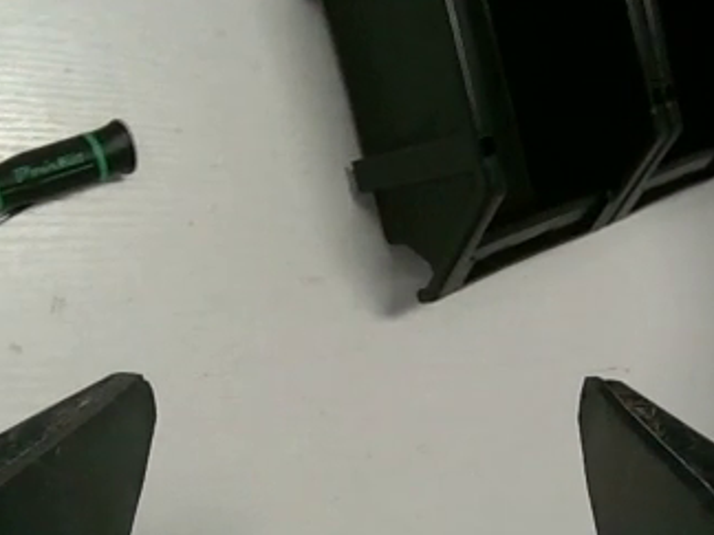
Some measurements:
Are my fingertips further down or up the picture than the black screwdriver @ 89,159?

down

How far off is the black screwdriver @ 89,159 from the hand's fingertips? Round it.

approx. 7 in

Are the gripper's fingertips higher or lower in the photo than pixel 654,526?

higher

